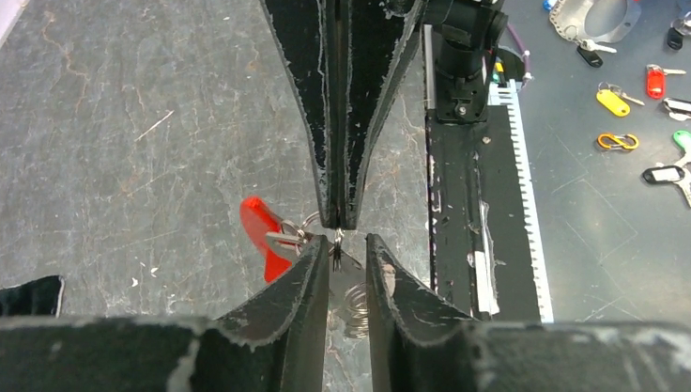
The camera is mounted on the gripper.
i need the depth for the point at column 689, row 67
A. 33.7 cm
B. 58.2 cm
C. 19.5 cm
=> B
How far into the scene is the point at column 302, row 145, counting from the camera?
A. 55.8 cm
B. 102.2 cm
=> A
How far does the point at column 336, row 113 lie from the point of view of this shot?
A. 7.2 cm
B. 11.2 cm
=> B
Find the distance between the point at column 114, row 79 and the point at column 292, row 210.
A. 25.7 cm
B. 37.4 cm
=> B
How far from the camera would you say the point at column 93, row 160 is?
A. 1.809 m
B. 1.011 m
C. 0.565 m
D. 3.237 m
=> C
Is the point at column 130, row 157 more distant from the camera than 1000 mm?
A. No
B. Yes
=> A
